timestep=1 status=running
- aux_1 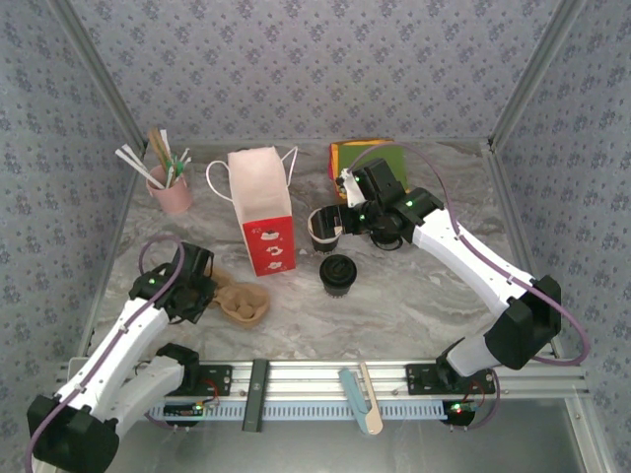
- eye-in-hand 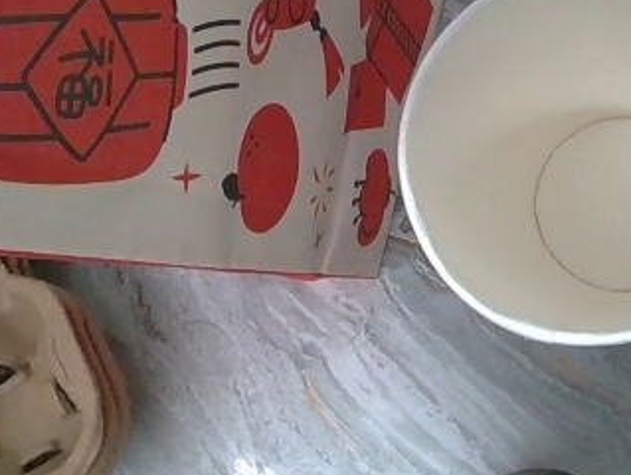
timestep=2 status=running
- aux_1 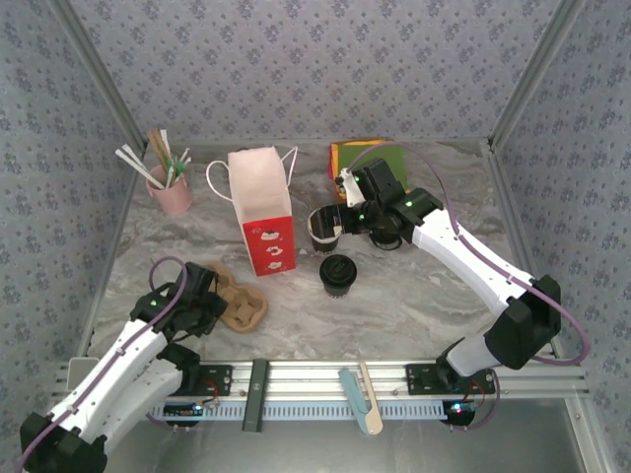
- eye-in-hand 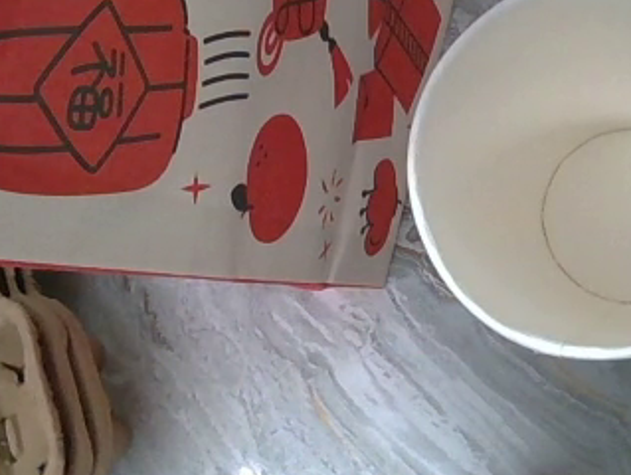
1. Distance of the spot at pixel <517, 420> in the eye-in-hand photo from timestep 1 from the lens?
Roughly 295 mm
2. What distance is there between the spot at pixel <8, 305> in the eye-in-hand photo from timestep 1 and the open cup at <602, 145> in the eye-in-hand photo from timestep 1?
Roughly 270 mm
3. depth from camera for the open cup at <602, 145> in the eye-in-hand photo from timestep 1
Roughly 267 mm
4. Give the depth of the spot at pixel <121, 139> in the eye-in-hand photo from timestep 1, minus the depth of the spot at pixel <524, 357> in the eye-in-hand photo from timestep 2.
-130 mm
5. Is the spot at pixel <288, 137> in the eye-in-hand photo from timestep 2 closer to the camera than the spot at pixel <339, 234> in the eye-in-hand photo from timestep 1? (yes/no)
Yes
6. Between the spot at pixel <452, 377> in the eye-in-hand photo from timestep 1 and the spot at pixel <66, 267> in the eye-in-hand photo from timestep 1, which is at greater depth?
The spot at pixel <66, 267> in the eye-in-hand photo from timestep 1
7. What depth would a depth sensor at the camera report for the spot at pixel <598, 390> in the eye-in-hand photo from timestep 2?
Roughly 283 mm
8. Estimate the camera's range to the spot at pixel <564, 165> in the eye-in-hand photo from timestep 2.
Roughly 272 mm
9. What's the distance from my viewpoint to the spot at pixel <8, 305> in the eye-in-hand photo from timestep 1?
Roughly 366 mm
